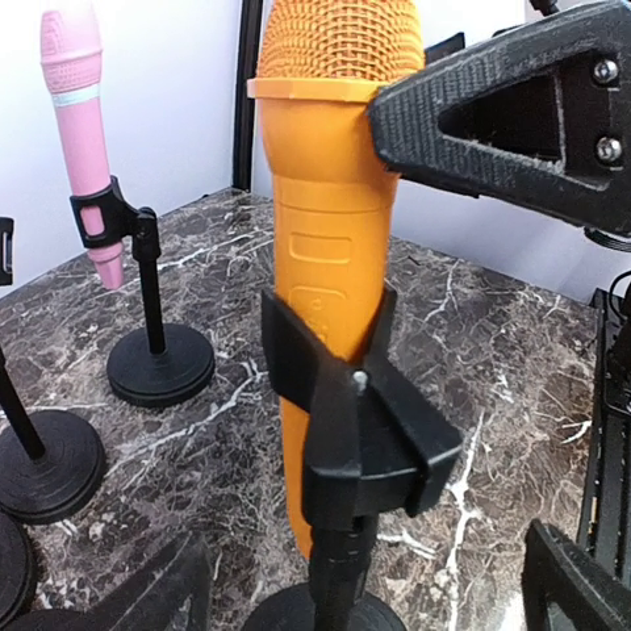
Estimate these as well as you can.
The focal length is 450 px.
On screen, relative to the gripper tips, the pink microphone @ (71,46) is higher.
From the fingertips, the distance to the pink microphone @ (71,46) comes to 314 mm.
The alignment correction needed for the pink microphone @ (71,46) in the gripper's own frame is 185 mm left and 159 mm up.
